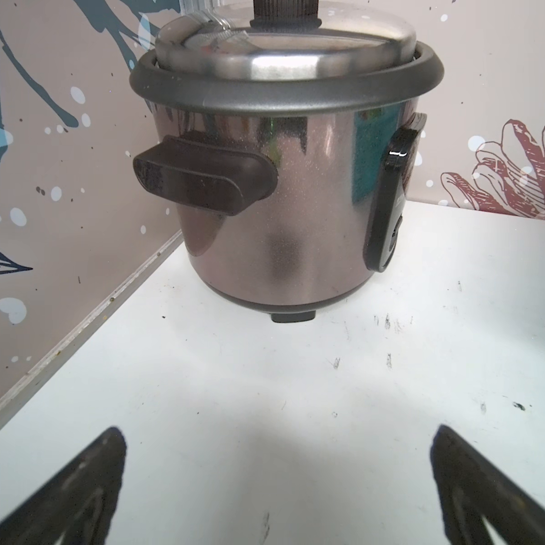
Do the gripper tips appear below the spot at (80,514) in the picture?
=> No.
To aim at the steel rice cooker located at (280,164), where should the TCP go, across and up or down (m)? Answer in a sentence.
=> Jog 0.00 meters right and 0.06 meters up.
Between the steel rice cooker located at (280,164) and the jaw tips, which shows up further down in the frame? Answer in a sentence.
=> In the frame, the jaw tips appear further down.
